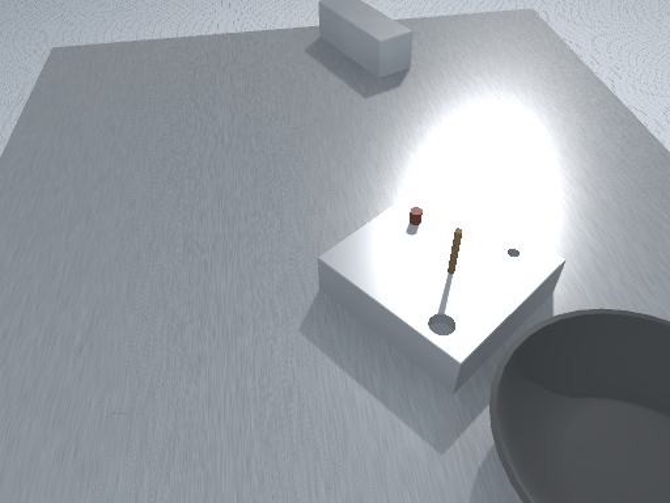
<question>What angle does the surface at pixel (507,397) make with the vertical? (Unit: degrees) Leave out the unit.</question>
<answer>35</answer>
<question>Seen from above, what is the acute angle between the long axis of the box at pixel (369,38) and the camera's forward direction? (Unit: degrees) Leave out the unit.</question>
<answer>30</answer>
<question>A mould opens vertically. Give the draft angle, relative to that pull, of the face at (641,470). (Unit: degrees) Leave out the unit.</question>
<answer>90</answer>
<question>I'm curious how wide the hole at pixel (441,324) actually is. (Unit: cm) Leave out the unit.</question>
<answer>1.4</answer>
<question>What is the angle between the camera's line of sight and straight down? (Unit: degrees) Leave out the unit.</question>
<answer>45</answer>
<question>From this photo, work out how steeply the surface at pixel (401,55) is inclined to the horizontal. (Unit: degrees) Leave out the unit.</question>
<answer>90</answer>
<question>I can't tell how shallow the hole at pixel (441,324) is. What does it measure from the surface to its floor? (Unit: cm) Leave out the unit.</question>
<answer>0.8</answer>
